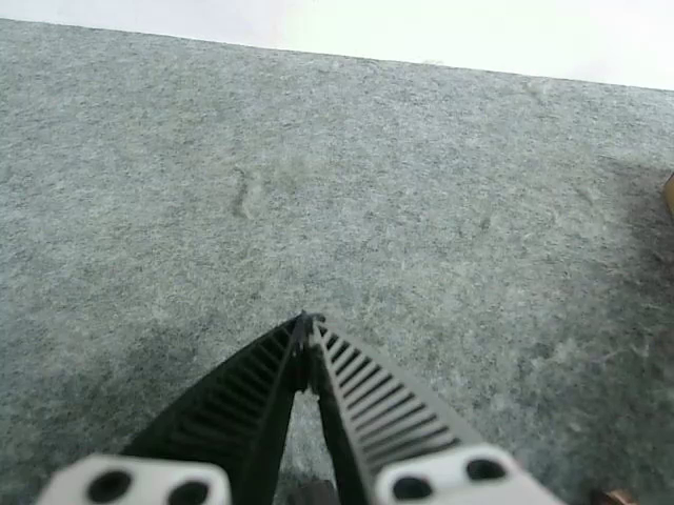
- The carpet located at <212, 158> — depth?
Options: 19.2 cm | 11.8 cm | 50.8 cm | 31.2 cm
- 31.2 cm
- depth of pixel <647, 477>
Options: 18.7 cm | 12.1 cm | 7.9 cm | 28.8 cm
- 18.7 cm
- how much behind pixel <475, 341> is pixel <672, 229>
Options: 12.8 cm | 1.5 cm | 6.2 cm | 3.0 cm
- 6.2 cm
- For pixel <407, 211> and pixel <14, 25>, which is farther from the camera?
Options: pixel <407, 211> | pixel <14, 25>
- pixel <14, 25>
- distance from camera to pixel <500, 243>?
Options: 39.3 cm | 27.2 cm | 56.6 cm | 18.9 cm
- 27.2 cm
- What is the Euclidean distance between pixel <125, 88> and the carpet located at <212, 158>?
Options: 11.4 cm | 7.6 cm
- 11.4 cm
